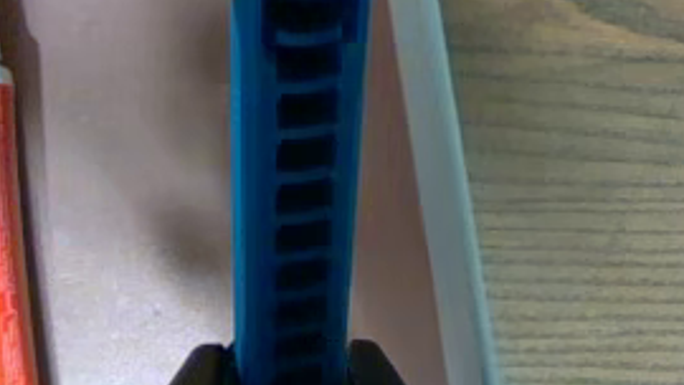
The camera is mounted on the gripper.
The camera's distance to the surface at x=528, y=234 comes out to 0.193 m.
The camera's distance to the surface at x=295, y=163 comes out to 0.072 m.
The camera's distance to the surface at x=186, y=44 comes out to 0.175 m.
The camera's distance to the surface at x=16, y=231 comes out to 0.155 m.
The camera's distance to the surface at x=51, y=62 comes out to 0.170 m.
